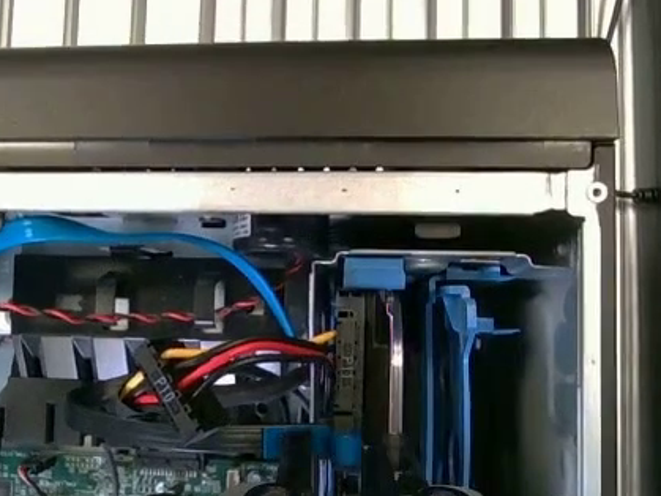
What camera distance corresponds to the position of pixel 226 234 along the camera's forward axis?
0.639 ft

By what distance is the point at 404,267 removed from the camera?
178 millimetres

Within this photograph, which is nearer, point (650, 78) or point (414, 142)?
point (414, 142)

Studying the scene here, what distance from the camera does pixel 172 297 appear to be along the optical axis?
221 mm

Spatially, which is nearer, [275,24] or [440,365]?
[440,365]

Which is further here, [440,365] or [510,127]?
[440,365]

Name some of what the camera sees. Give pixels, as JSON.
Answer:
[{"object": "blue data cable", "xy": [111, 237]}]

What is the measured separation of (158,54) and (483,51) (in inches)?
3.33

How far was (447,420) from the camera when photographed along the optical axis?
7.85 inches

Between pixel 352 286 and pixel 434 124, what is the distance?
0.153ft

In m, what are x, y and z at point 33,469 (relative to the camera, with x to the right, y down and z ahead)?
(-0.144, 0.107, 0.287)

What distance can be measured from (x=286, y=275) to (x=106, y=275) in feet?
0.22

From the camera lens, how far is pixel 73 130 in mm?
161

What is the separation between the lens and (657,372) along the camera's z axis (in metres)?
0.31

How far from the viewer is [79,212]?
163 millimetres

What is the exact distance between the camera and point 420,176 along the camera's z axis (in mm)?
157

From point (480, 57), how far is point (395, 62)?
21 millimetres

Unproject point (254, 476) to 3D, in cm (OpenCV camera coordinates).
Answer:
(-3.7, 11.2, 29.7)
